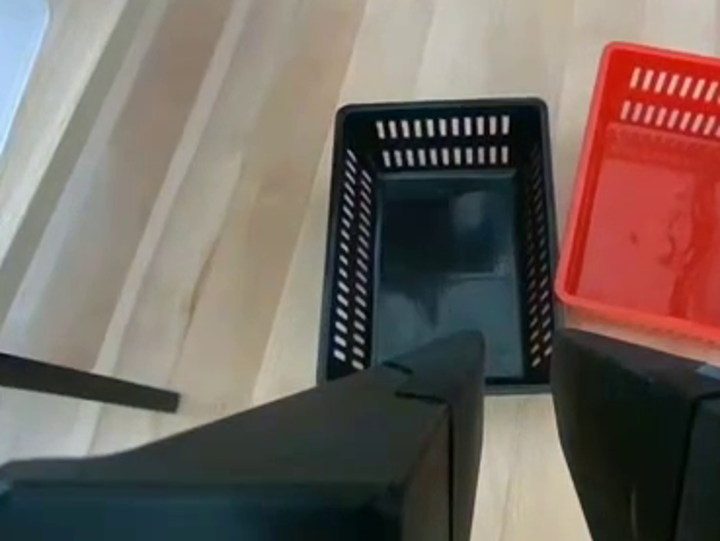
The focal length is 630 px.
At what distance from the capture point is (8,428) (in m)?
0.358

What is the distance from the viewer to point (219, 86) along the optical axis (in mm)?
429

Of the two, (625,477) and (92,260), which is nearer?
(625,477)

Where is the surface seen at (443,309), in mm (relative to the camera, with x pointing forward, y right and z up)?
(343, 47, -21)

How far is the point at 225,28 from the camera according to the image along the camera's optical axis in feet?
1.475

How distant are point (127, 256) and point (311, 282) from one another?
0.360 ft

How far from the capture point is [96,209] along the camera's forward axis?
40.4cm

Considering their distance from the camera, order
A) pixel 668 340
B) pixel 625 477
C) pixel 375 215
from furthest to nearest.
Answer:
pixel 375 215 → pixel 668 340 → pixel 625 477

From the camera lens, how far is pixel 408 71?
412 mm

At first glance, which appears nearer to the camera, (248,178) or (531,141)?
(531,141)

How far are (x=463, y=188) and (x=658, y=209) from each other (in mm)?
115

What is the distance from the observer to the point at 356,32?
1.417 feet

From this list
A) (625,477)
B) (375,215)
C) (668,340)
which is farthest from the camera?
(375,215)

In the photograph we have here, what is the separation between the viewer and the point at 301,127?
15.98 inches

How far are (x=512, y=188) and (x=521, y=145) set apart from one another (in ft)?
0.090

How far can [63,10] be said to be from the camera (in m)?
0.266

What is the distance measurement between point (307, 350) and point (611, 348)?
0.893ft

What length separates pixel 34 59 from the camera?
0.838ft

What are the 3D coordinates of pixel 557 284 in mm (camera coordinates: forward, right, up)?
(282, 91, -6)

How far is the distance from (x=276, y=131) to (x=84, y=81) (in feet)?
0.544

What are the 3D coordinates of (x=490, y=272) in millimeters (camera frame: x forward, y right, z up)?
(347, 73, -1)

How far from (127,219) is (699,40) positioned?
0.382 metres
